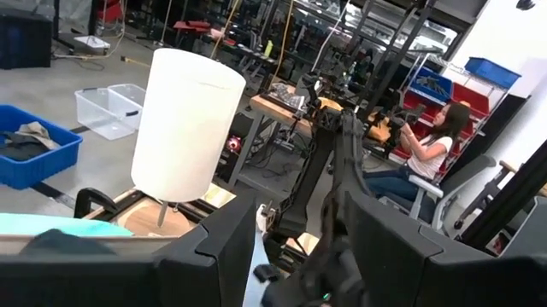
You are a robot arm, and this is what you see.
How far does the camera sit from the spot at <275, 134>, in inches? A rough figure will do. 112 inches
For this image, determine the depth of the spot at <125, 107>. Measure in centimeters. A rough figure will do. 235 centimeters
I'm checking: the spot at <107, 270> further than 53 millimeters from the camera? no
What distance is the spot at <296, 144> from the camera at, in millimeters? 3087 millimeters
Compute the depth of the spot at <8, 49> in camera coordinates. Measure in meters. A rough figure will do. 2.40 meters
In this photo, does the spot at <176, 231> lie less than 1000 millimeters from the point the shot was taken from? yes
